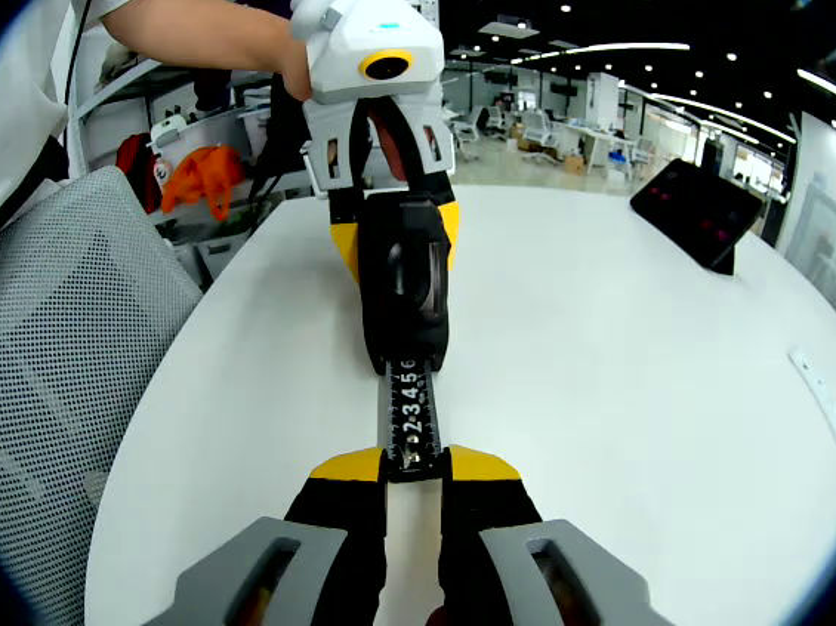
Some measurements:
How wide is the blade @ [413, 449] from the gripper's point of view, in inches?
0.8 in

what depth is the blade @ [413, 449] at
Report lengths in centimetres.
11.8 cm

